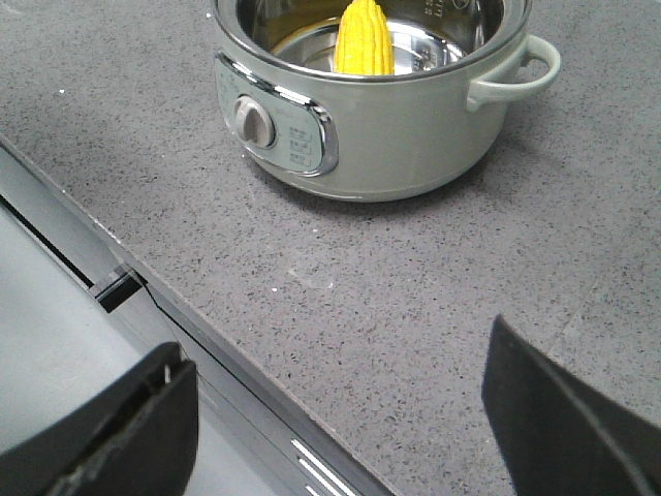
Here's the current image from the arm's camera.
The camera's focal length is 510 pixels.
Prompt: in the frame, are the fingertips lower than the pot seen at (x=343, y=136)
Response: Yes.

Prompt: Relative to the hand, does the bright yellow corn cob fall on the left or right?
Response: Right for the bright yellow corn cob.

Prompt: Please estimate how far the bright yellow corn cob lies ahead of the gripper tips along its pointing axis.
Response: 13.1 inches along the approach axis.

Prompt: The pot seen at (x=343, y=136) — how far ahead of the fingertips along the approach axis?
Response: 10.0 inches more.

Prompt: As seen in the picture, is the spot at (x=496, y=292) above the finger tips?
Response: Yes.

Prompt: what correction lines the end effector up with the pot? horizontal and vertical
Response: 0.2 inches right and 0.5 inches up.

